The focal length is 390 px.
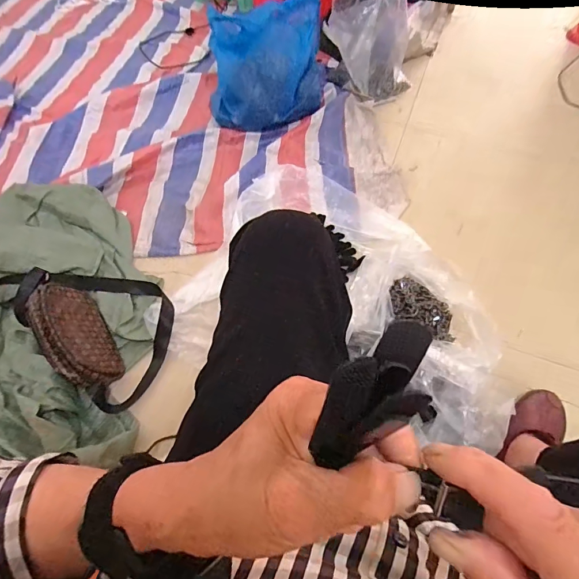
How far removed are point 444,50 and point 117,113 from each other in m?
1.12

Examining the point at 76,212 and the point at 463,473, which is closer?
the point at 463,473

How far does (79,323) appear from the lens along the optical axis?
78.9 cm

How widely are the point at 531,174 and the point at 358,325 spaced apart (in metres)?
0.78

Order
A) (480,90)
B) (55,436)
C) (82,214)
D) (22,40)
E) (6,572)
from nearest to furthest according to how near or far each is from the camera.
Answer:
(6,572) < (55,436) < (82,214) < (480,90) < (22,40)

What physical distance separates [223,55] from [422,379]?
0.96 m

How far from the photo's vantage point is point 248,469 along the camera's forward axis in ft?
0.52

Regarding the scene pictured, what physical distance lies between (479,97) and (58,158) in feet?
4.32

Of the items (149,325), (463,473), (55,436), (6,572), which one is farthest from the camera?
(149,325)

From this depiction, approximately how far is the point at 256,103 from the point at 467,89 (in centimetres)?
71.8

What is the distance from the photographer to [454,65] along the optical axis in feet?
4.45

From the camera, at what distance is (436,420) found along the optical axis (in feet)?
2.24

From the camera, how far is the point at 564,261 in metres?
1.03

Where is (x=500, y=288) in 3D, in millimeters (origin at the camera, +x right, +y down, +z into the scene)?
(542, -3, 1021)

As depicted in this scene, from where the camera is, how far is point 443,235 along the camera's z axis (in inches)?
40.55

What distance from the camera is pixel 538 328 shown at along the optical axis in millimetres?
955

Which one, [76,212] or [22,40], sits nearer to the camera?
[76,212]

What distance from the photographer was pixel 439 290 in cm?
85.6

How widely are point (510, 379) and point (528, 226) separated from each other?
1.458ft

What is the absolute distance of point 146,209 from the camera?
1050 millimetres

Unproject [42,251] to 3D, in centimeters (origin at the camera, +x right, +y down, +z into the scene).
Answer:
(-56.9, -8.7, 89.6)

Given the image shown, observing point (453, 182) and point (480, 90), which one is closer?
point (453, 182)

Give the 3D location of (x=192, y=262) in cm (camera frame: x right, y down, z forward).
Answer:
(-24.0, -6.7, 96.9)
